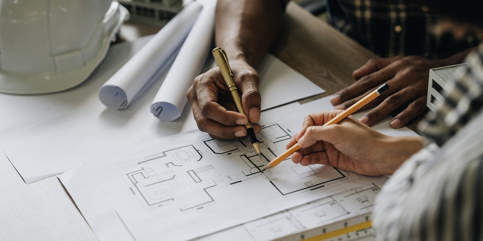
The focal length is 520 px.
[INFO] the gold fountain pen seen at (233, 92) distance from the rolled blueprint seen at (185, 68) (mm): 108
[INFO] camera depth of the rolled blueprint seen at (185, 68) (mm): 709
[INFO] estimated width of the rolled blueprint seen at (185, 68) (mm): 39
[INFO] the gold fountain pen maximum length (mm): 141
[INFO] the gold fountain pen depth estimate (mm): 632
